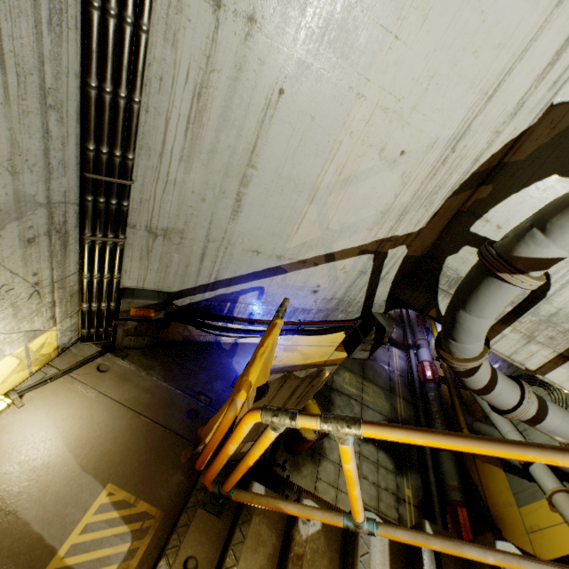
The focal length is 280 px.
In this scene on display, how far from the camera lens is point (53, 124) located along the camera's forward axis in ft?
5.89

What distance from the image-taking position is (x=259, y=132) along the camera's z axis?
235 cm

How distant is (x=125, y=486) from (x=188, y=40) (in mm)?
3457

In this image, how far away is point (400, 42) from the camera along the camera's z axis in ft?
7.27

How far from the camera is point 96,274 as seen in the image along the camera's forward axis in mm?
2688

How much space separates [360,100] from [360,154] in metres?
0.46

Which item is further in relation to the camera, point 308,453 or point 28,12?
point 308,453

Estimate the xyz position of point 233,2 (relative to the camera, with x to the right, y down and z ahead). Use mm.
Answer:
(-324, -1787, 1801)

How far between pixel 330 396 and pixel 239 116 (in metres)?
11.6

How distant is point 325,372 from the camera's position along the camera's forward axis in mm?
5715

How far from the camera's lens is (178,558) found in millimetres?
2070

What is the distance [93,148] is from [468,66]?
3.15 meters

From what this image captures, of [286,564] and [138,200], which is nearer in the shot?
[286,564]

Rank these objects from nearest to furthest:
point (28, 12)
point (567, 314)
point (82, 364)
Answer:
point (28, 12)
point (82, 364)
point (567, 314)

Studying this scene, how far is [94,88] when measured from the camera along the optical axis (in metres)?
1.81

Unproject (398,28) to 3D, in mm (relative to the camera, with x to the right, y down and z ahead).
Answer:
(864, -1939, 2150)

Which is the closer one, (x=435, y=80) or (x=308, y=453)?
(x=435, y=80)

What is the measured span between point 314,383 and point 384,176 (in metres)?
4.33

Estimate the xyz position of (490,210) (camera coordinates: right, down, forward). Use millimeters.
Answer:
(2606, -940, 3602)

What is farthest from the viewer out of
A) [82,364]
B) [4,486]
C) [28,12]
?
[82,364]

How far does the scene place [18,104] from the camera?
5.14 ft

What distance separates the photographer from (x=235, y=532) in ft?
6.97

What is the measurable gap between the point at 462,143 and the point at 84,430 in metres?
4.69
